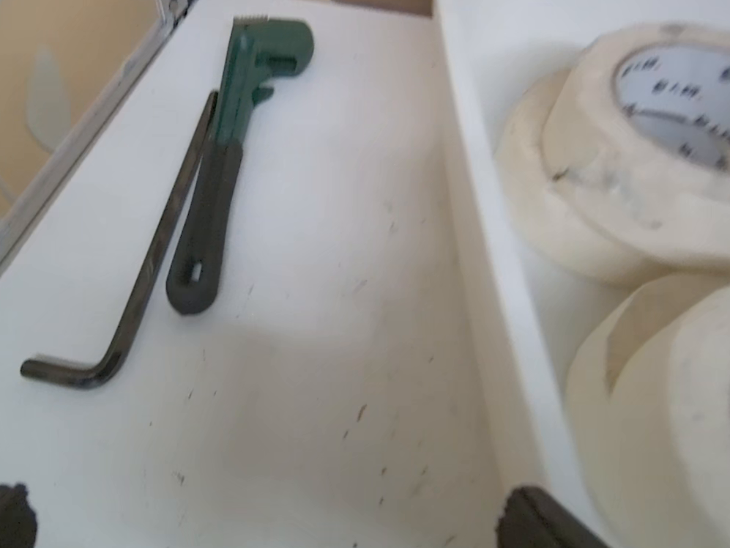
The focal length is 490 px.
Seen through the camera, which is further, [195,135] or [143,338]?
[195,135]

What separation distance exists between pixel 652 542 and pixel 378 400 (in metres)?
0.099

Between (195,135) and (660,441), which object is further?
(195,135)

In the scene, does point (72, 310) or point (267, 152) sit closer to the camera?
point (72, 310)

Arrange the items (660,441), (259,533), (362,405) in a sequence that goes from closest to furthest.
(660,441), (259,533), (362,405)

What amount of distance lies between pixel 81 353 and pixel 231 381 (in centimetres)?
7.6

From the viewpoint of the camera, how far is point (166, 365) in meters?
0.224

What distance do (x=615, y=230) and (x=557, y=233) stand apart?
0.025 metres

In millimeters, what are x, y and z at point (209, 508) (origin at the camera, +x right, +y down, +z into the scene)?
(-65, 89, 198)

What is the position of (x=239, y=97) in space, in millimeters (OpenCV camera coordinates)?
(-82, -108, 302)

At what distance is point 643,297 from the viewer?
0.768ft

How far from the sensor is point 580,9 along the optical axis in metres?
0.326

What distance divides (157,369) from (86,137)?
195 millimetres

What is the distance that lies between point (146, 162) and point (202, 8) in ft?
0.548

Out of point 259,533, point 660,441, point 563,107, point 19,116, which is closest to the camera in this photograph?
point 660,441

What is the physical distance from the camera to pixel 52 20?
290mm

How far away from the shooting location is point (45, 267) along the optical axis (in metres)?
0.241

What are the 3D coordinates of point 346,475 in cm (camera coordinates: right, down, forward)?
(-1.0, 7.8, 21.2)

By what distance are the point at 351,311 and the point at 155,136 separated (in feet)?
0.562

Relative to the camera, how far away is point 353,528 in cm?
20.3

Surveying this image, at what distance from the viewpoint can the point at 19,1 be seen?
26.2 cm

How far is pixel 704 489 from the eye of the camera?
15.8 centimetres

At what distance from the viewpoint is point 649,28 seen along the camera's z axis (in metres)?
0.266
